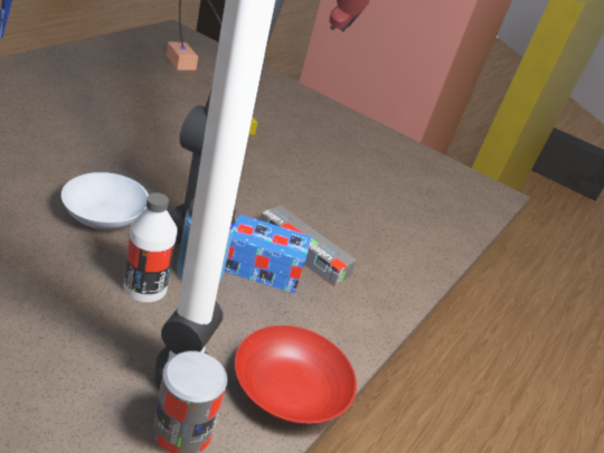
### Pick the farther one: the box located at (320, 248) or the can located at (189, 403). Return JSON.
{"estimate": "box"}

### Work out which of pixel (277, 233) and the bottle located at (150, 251) is closer to the camera. Return JSON.
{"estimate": "bottle located at (150, 251)"}

### Could you estimate how far pixel (361, 218) is from the camera (centimetres)? Return JSON.
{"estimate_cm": 130.4}

### what is distance between the bottle located at (150, 251) and the can located at (189, 403)
(Unit: centimetres) Return JSON.
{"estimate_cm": 26.7}

### How far is the box located at (320, 248) located from pixel (237, 162) (centimetres)? Return JSON.
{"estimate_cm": 47.7}

### how far is it pixel (133, 354) to pixel (361, 218)
(Unit: centimetres) Return JSON.
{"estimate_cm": 57.3}

